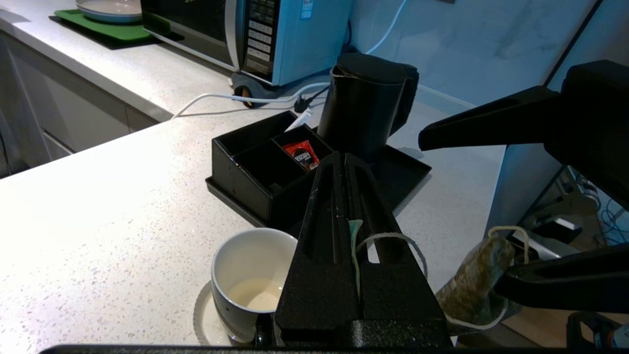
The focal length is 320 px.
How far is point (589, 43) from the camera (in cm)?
71.1
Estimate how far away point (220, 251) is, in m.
0.296
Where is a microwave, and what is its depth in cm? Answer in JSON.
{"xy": [271, 40], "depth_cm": 70.6}
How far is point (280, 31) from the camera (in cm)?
69.6
